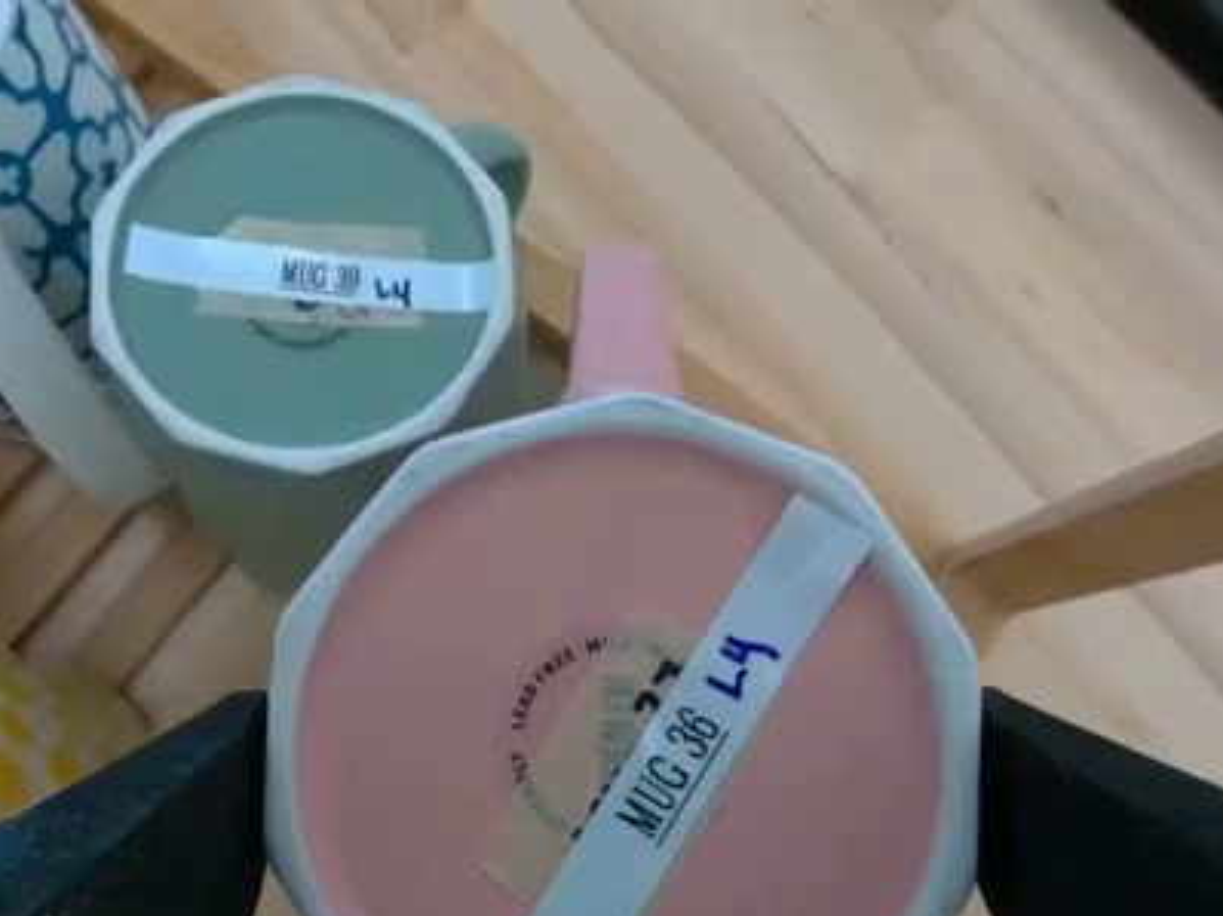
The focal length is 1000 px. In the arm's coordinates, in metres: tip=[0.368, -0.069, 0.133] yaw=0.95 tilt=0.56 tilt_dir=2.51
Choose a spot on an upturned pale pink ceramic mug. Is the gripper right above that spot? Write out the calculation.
Upturned pale pink ceramic mug: pixel (626, 764)
Going straight down, the gripper lands at: (627, 729)
Error right in the image: about -0.002 m
Error up in the image: about -0.005 m
Image right, in the arm's axes = (cos(yaw), sin(yaw)) = (cos(0.95), sin(0.95)) = (0.582, 0.813)
Image up, in the arm's axes = (-sin(yaw), cos(yaw)) = (-0.813, 0.582)
Move = error right * image right + error up * image up = -0.002 * (0.582, 0.813) + (-0.005) * (-0.813, 0.582) = (0.003, -0.005) m
Goal = tip + move = (0.368, -0.069) + (0.003, -0.005) = (0.371, -0.074) m
Length of the move = sqrt(0.003^2 + (-0.005)^2) = 0.006 m
Lined up (within 0.02 m)? 0.006 < 0.02, so yes
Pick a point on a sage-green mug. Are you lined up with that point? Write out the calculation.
Sage-green mug: pixel (308, 292)
Going straight down, the gripper lands at: (627, 729)
Error right in the image: about -0.047 m
Error up in the image: about 0.069 m
Image right, in the arm's axes = (cos(yaw), sin(yaw)) = (cos(0.95), sin(0.95)) = (0.582, 0.813)
Image up, in the arm's axes = (-sin(yaw), cos(yaw)) = (-0.813, 0.582)
Move = error right * image right + error up * image up = -0.047 * (0.582, 0.813) + 0.069 * (-0.813, 0.582) = (-0.083, 0.002) m
Goal = tip + move = (0.368, -0.069) + (-0.083, 0.002) = (0.285, -0.067) m
Length of the move = sqrt((-0.083)^2 + 0.002^2) = 0.083 m
Lined up (within 0.02 m)? 0.083 >= 0.02, so no
